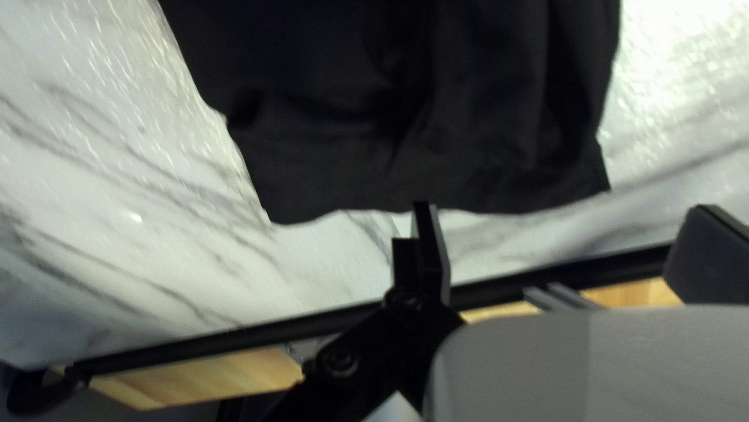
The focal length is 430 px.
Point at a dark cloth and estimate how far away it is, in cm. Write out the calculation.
Pixel: (399, 101)
Endpoints: (220, 111), (601, 111)
Apparent size = 601 - 220 = 381 px
Actual size ≈ 20.1 cm
Distance = focal length * actual size / apparent size = 430 * 20.1 / 381 = 22.7 cm
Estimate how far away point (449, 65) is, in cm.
21.0
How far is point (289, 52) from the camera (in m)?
0.21
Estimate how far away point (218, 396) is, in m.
0.55
